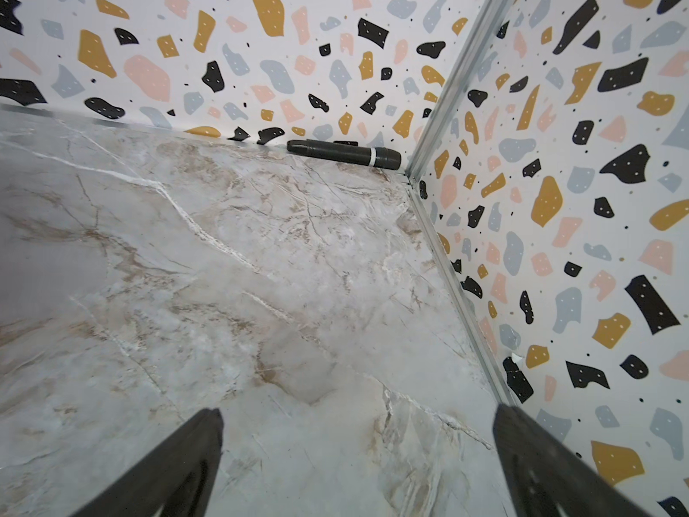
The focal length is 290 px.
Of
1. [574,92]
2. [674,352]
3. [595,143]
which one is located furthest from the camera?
[574,92]

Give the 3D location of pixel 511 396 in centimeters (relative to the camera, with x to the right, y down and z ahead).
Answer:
(24.6, 18.8, 41.0)

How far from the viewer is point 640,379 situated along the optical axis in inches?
10.95

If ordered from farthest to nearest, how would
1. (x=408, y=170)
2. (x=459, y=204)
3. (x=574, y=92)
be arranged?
(x=408, y=170), (x=459, y=204), (x=574, y=92)

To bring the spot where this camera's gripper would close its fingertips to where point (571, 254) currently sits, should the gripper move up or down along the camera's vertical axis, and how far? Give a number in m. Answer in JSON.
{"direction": "up", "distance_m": 0.054}

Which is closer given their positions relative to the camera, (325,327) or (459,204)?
(325,327)

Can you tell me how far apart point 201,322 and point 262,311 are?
0.062 m

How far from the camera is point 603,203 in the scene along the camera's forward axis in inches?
12.23

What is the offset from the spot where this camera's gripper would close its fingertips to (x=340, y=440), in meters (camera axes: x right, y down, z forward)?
(-0.009, 0.117, 0.192)

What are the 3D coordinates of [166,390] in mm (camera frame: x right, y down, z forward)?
(-162, 113, 276)

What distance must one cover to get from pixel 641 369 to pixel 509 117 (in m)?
0.345

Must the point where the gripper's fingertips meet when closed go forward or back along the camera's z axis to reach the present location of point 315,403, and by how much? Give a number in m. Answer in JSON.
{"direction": "forward", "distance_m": 0.206}

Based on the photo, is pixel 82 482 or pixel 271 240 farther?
pixel 271 240

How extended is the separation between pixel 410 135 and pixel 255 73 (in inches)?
11.91

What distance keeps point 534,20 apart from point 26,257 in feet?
2.218

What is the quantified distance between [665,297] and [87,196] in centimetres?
64.5

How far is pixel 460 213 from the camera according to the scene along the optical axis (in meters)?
0.522

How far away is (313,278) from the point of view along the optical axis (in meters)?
0.390

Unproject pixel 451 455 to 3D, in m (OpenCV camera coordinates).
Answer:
(0.117, 0.197, 0.306)

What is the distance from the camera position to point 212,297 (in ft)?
1.113

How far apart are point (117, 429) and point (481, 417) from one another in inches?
14.39

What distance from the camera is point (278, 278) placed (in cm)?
37.6

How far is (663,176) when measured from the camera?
26.5 centimetres

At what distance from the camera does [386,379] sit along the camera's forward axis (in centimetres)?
33.6

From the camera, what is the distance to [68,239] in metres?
0.336

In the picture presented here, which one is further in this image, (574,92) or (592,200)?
(574,92)

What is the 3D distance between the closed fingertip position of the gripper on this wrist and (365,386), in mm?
244
